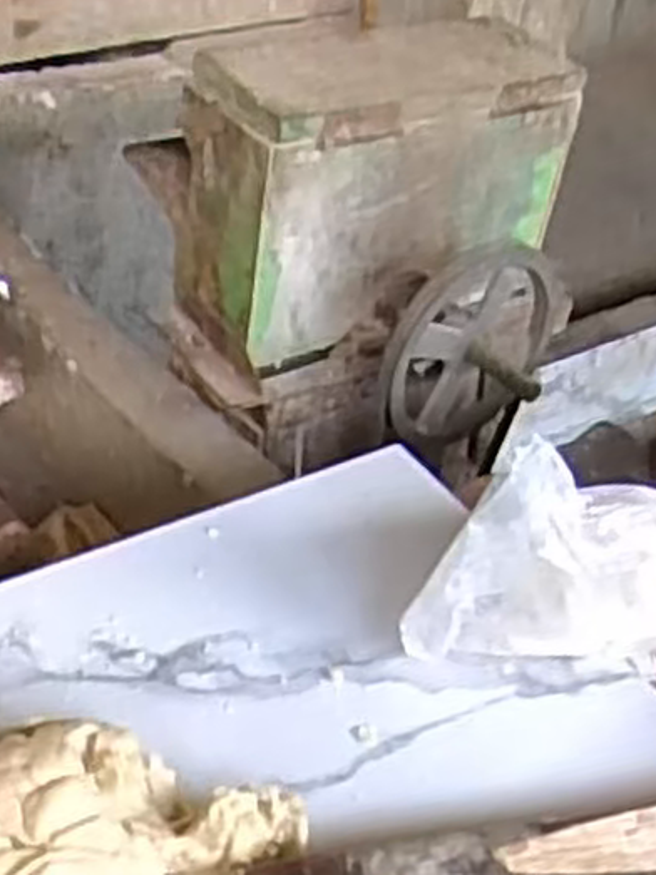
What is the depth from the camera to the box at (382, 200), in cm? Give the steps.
Opposite edges: (182, 121), (579, 121)
True size across the view ≈ 35.5 cm
Apparent size = 579 - 182 = 397 px
Focal length ≈ 1270 px
Depth = focal length * true size / apparent size = 1270 * 35.5 / 397 = 113.6 cm
